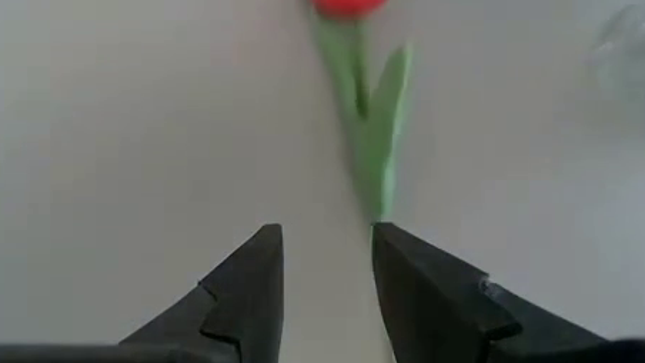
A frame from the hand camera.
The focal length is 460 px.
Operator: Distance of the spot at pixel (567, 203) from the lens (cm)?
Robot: Approximately 27.8 cm.
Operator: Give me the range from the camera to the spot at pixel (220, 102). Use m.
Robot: It's about 0.192 m away.
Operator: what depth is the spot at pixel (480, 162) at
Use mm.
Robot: Somewhere near 249 mm.
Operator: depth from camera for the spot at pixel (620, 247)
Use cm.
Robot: 30.3 cm.
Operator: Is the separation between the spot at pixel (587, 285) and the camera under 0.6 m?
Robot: yes
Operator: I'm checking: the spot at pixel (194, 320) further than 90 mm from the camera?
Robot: no
